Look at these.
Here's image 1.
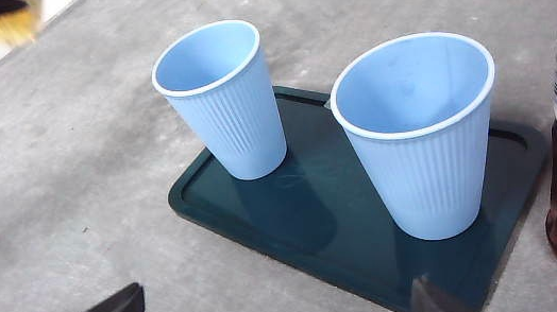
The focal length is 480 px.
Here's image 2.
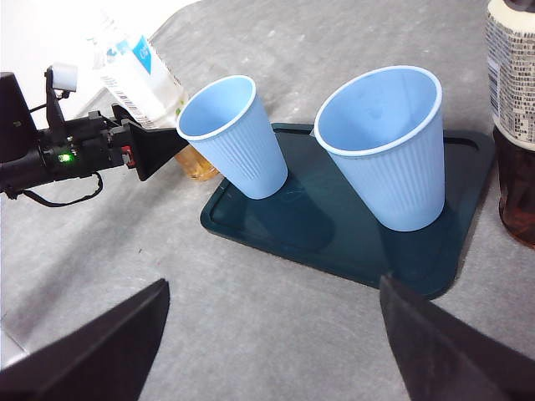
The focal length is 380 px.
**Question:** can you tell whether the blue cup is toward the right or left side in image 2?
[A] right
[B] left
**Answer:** A

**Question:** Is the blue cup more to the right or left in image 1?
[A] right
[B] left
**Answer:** A

